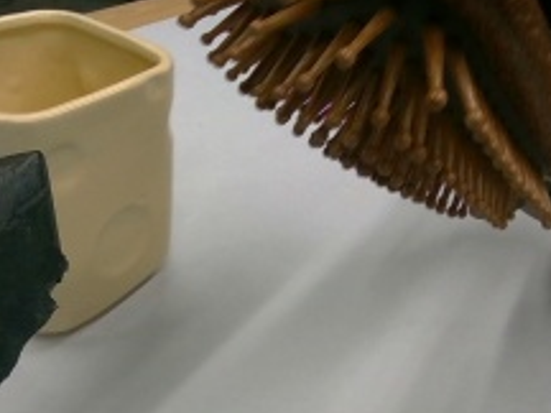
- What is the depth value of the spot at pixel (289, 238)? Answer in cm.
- 31.2 cm
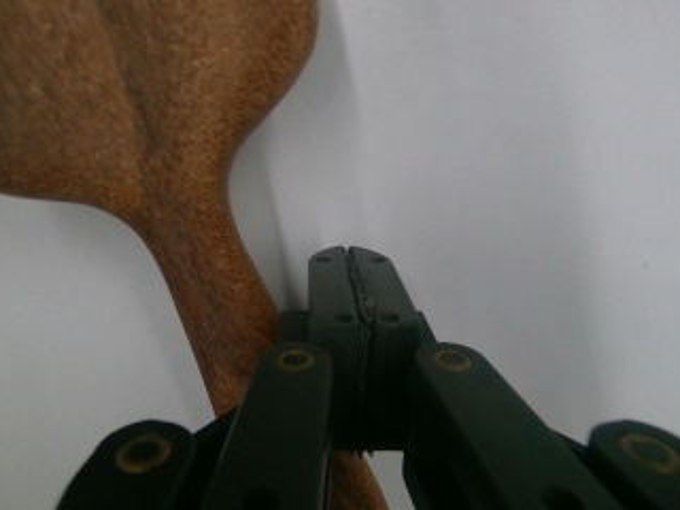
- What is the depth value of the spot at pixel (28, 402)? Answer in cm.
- 11.3 cm
